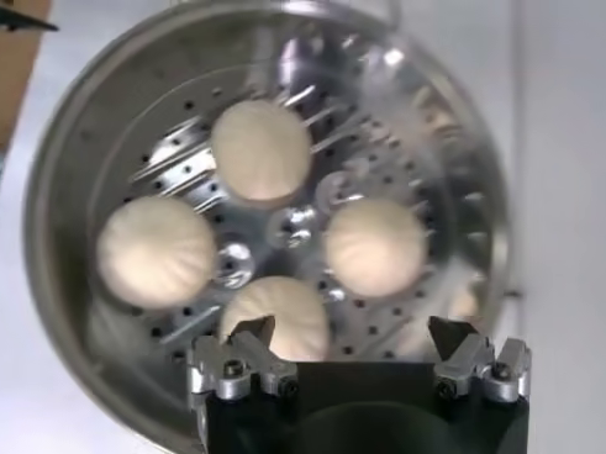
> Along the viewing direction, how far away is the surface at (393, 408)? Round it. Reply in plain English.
Close to 5 inches.
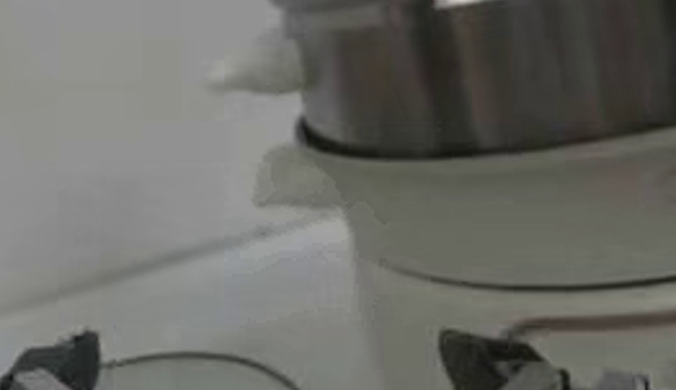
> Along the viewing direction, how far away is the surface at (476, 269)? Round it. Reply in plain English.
Close to 14 inches.
